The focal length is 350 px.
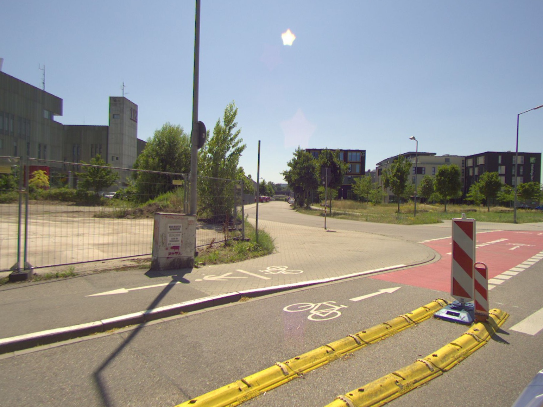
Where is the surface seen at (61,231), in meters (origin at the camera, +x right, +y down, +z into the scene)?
(-7.99, 1.01, 13.27)

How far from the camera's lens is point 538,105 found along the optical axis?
1035 inches

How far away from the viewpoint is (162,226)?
677 cm

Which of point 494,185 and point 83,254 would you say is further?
point 494,185

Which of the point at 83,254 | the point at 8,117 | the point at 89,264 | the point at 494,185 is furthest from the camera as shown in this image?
the point at 8,117

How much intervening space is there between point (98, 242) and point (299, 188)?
146ft

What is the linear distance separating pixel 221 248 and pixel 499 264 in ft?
23.9

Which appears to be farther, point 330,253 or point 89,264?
point 330,253

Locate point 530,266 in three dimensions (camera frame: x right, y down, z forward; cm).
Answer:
(628, 147, 854)

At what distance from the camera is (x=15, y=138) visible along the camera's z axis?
70853 millimetres

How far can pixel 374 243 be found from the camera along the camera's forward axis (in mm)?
12712

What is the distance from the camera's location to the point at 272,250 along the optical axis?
9785 millimetres

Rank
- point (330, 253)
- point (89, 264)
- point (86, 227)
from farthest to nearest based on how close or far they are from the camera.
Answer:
point (86, 227), point (330, 253), point (89, 264)

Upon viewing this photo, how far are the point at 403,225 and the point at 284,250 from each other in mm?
13540

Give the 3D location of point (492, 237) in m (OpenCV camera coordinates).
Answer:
(9.61, 1.43, 15.23)

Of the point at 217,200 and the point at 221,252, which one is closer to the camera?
the point at 221,252

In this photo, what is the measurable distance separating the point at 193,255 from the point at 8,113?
8089 cm

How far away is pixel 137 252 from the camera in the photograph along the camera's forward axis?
29.5 ft

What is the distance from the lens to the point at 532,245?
12.6 metres

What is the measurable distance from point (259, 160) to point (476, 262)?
6.61 m

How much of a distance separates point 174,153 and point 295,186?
860 inches

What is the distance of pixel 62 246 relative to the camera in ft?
31.7

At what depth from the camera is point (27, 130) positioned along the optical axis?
7463cm
